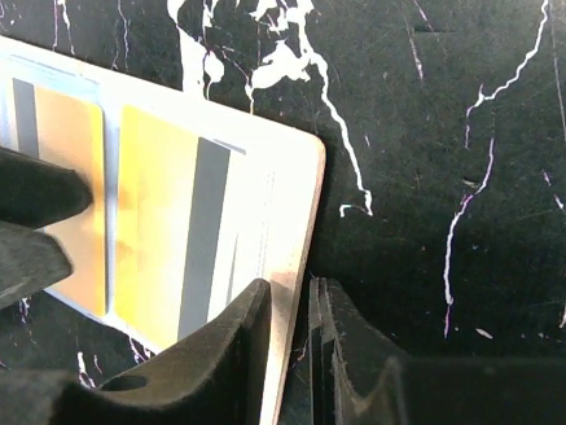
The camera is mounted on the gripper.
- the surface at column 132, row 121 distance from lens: 174 millimeters
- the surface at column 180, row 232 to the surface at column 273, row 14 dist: 76 millimeters
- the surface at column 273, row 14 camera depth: 139 millimeters
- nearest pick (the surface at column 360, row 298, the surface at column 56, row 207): the surface at column 360, row 298
